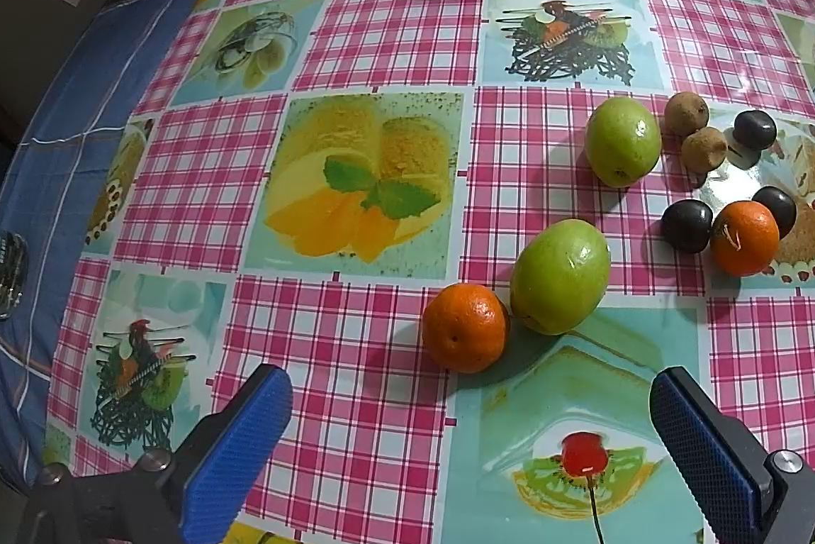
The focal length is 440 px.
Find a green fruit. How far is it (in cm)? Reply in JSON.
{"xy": [560, 273], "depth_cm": 16.6}
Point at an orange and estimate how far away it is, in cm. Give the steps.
Pixel: (466, 318)
Edges: (465, 283), (465, 372)
Span in pixels = 372 − 283 = 89 px
True span ≈ 3.6 cm
Distance = focal length × true span / span in pixels = 440 × 3.6 / 89 = 17.8 cm
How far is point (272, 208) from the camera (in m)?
0.230
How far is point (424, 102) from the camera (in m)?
0.248
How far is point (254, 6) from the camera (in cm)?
31.2
